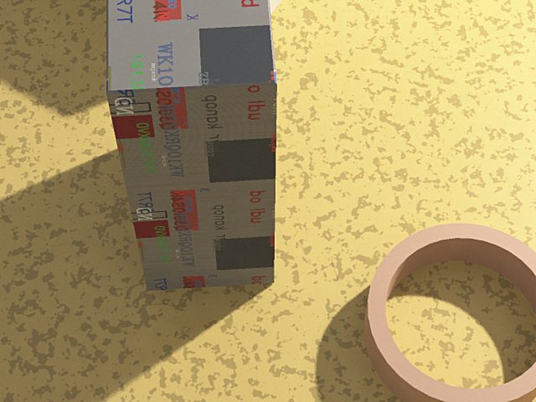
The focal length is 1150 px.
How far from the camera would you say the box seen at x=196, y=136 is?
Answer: 44.4 cm
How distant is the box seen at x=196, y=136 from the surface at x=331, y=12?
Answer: 22.7 cm
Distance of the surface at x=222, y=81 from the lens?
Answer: 41.7 cm
